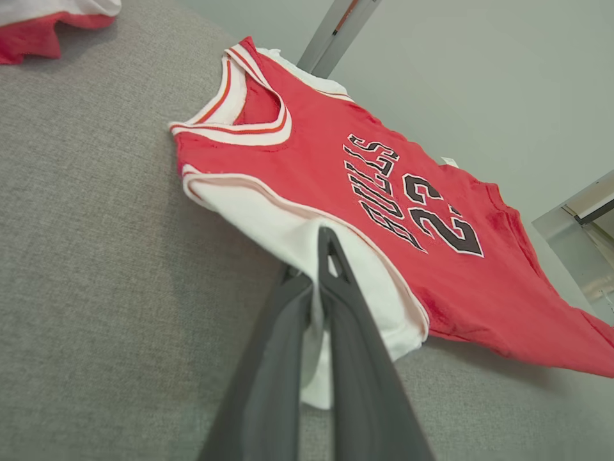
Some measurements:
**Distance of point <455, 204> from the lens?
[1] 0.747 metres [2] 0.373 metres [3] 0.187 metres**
[2]

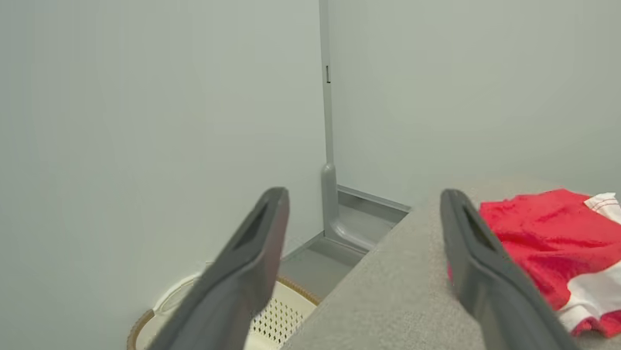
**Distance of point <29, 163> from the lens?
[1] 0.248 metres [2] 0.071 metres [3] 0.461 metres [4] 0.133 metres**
[3]

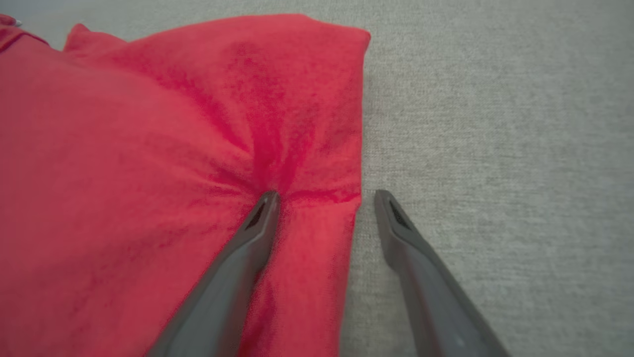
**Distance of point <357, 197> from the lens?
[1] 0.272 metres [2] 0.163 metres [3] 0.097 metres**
[3]

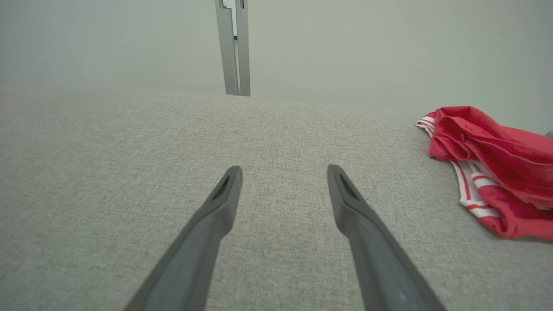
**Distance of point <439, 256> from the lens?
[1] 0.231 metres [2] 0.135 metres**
[2]

